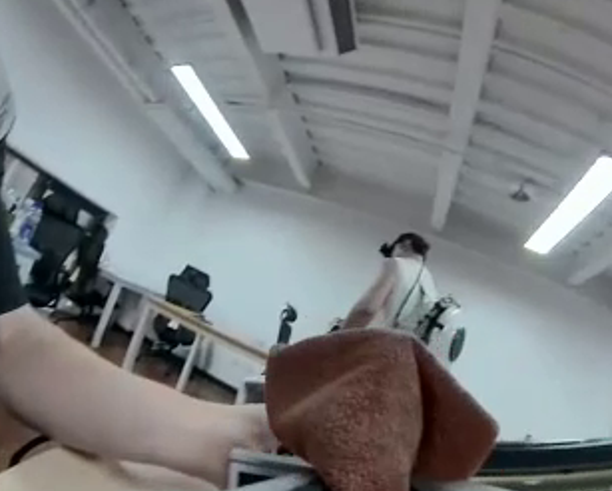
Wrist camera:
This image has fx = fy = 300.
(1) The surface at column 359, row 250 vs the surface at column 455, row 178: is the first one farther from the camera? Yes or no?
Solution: yes
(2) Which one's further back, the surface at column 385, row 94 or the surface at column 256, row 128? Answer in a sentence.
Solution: When the surface at column 385, row 94 and the surface at column 256, row 128 are compared by camera distance, the farther is the surface at column 256, row 128.
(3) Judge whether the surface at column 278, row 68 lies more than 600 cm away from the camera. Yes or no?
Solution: no
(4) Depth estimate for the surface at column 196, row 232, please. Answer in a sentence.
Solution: Seen from the camera, the surface at column 196, row 232 lies at a depth of 449 cm.
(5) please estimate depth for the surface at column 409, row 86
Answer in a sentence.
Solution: The camera sees the surface at column 409, row 86 at a depth of 241 cm.
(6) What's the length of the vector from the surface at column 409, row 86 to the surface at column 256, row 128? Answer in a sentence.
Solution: The segment joining the surface at column 409, row 86 and the surface at column 256, row 128 has a length of 213 cm.
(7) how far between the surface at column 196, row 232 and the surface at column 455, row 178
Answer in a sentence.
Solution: The distance from the surface at column 196, row 232 to the surface at column 455, row 178 is 351 cm.
